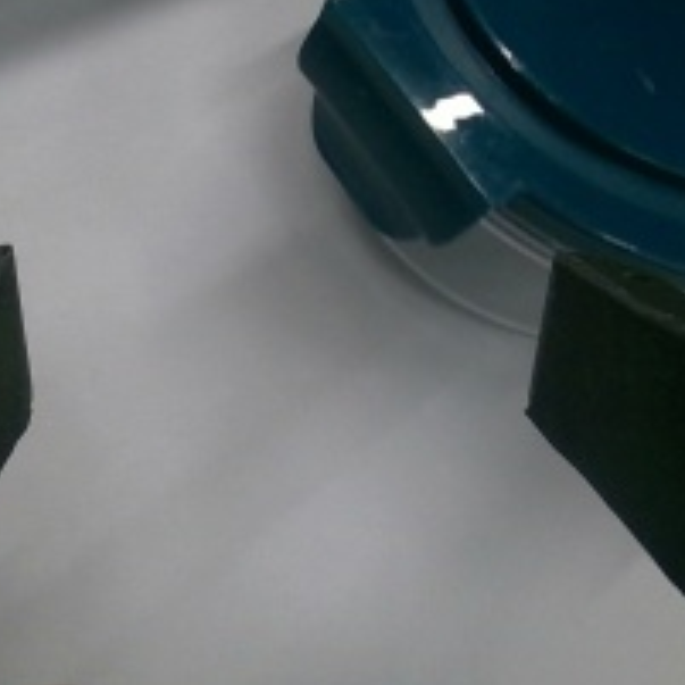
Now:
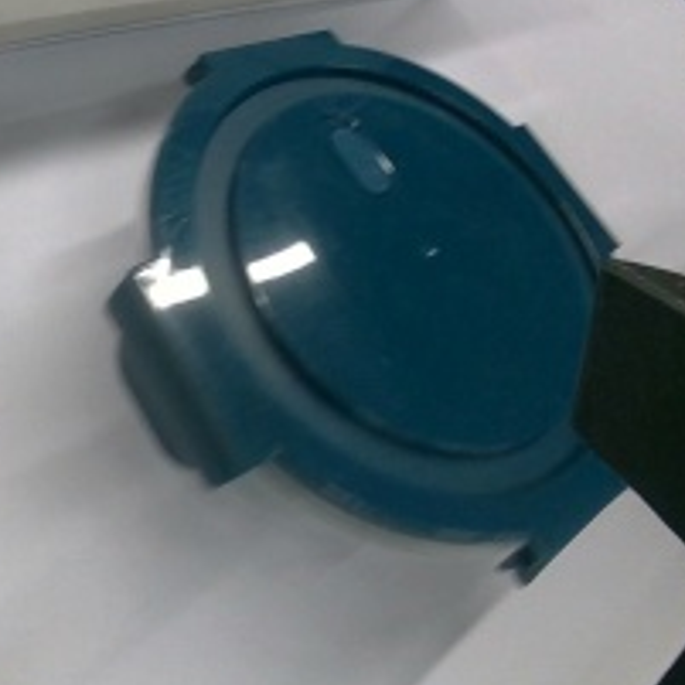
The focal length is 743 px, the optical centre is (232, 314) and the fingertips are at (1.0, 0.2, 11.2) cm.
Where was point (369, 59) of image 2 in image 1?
out of view
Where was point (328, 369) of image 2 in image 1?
[575, 103]
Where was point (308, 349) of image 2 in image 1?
[548, 79]
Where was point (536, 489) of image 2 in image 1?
out of view
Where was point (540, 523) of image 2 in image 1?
out of view
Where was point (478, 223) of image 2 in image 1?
out of view
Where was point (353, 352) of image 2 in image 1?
[604, 77]
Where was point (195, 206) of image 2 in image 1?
out of view
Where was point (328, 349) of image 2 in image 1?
[574, 77]
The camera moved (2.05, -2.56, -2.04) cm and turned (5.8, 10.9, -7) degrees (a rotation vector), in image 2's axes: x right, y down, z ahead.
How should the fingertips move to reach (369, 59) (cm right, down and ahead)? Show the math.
In image 1: out of view, so can't triangulate
Depth: about 22.3 cm
Right of the camera = (x - centre x) * depth / focal length = (369 - 232) * 22.3 / 743 = 4.1 cm
Down from the camera = (y - centre y) * depth / focal length = (59 - 314) * 22.3 / 743 = -7.7 cm
Offset = (right, down, depth) - fingertips = (4.1, -7.7, 22.3) - (1.0, 0.2, 11.2) = (3.1, -7.9, 11.1) cm
Between the fingers? no
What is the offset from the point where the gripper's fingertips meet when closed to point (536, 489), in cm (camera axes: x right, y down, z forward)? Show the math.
In image 1: out of view, so can't triangulate
Depth: about 17.2 cm
Right of the camera = (x - centre x) * depth / focal length = (536 - 232) * 17.2 / 743 = 7.0 cm
Down from the camera = (y - centre y) * depth / focal length = (489 - 314) * 17.2 / 743 = 4.1 cm
Offset = (right, down, depth) - fingertips = (7.0, 4.1, 17.2) - (1.0, 0.2, 11.2) = (6.0, 3.9, 6.0) cm
Between the fingers? no
